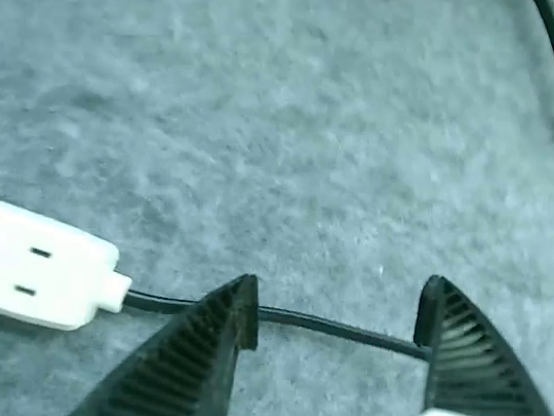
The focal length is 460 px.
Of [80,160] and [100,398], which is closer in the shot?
[100,398]

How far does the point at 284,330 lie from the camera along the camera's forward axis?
16.4 cm

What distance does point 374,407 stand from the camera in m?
0.164

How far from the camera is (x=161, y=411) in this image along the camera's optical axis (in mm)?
83

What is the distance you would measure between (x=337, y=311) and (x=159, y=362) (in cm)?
8.7

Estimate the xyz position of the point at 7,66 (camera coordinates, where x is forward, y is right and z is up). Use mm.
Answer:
(161, -92, 48)

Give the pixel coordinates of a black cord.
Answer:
(304, 320)

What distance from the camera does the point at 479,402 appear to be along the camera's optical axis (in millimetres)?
82

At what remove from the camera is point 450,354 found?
9.3cm

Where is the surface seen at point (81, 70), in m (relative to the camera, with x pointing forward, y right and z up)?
(0.165, -0.068, 0.048)

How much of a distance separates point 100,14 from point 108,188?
0.062 m

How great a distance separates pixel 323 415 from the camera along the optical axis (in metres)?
0.162

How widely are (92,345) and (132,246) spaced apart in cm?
3.5

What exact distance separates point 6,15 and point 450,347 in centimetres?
17.4

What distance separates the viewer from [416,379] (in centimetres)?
16.7

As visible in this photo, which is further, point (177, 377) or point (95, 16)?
point (95, 16)

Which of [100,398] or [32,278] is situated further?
[32,278]

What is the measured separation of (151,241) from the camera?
0.532 ft
